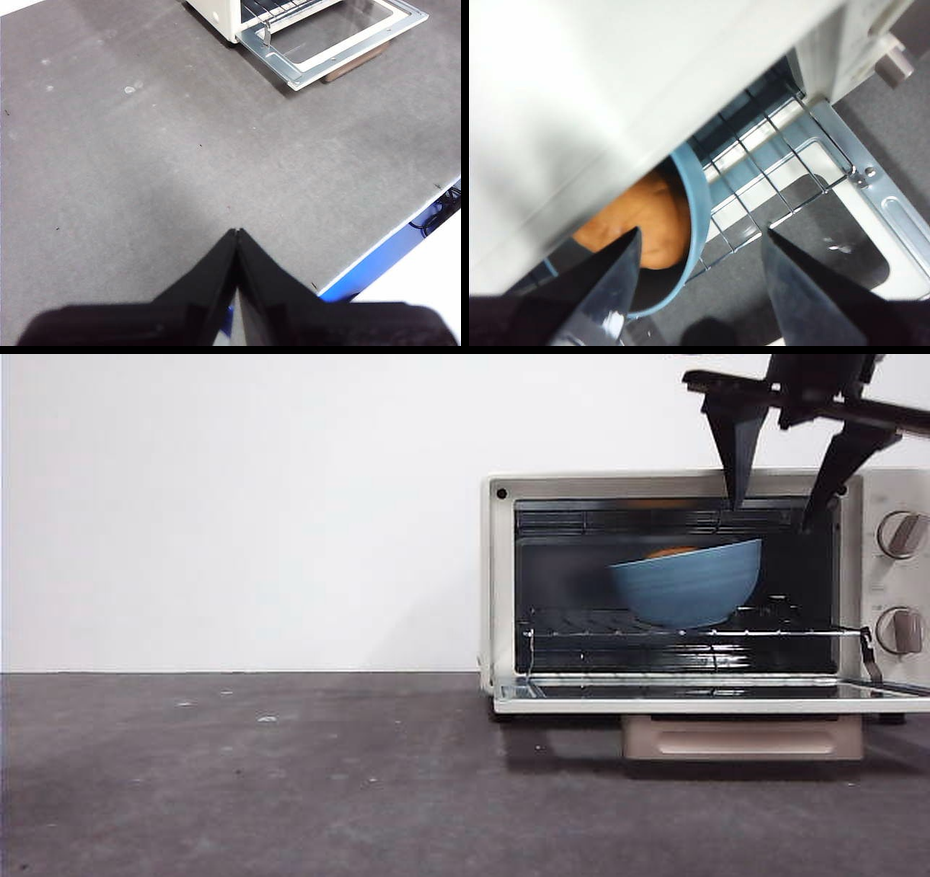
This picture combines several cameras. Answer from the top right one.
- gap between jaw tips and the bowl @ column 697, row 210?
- 2.0cm
